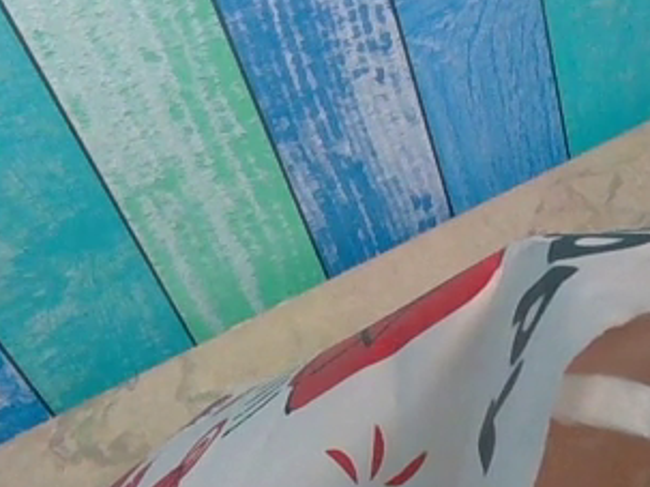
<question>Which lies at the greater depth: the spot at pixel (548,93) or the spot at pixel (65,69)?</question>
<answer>The spot at pixel (548,93), by depth.</answer>
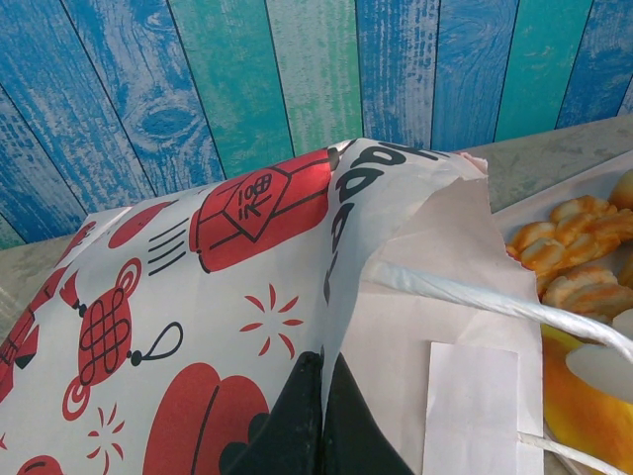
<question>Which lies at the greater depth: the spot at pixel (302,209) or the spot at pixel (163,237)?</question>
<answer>The spot at pixel (163,237), by depth.</answer>
